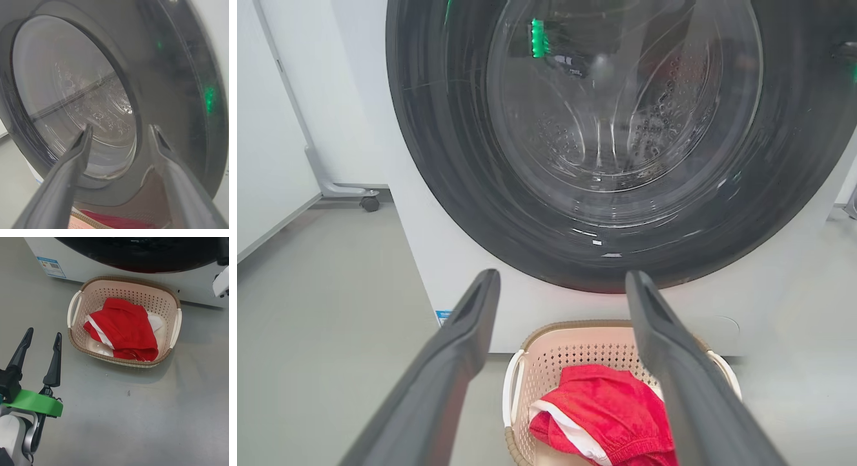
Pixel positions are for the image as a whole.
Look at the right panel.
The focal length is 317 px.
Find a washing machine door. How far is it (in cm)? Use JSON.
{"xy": [446, 162], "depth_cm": 36.1}
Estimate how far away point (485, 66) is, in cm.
34.2
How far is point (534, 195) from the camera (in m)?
0.415
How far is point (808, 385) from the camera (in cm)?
57.6
